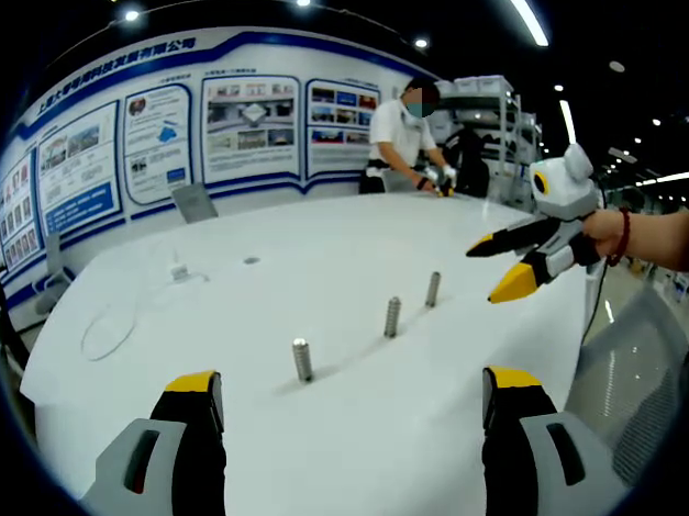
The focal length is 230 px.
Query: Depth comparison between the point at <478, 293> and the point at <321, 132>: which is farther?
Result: the point at <321, 132>
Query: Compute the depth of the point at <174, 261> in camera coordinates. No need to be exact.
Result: approx. 51 centimeters
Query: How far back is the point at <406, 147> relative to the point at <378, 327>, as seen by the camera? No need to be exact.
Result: approx. 114 centimeters
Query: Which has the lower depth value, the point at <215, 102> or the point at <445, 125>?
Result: the point at <215, 102>
